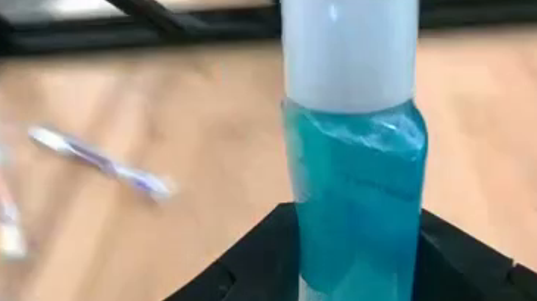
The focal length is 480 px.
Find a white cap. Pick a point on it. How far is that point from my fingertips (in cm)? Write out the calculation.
Where the fingertips would meet: pixel (346, 220), depth ≈ 10.9 cm
White cap: pixel (349, 5), depth ≈ 7.1 cm
Forward = object depth − fingertip depth = 7.1 − 10.9 = -3.8 cm
Right of the fingertips ≈ -0.3 cm
Down from the fingertips ≈ -3.9 cm
Total distance = √(forward² + right² + down²) = √((-3.8)² + (-0.3)² + (-3.9)²) = 5.5 cm
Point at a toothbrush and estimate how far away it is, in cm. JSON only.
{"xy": [55, 140], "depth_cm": 44.6}
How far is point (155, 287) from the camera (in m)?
0.321
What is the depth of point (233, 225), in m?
0.354
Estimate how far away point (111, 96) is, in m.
0.497
